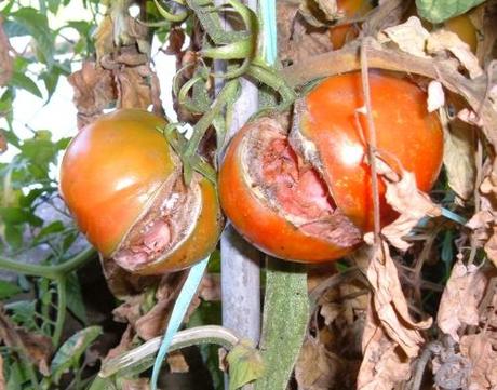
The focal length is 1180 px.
The blue twine at pixel <178, 314> has a width of 0.2 inches.
Of the blue twine at pixel <178, 314> and the vine stem at pixel <371, 142>, the one nearer the lens is the vine stem.
Based on the photo, the length of the ripe red tomato at pixel <325, 167> is estimated at 3.3 inches.
The ripe red tomato at pixel <325, 167> and the blue twine at pixel <178, 314> sit about 4.4 inches from each other.
Measured end to end, the cluster of tomatoes is approximately 5.6 inches.
The true length of the vine stem at pixel <371, 142>, not its pixel size, is 2.8 inches.
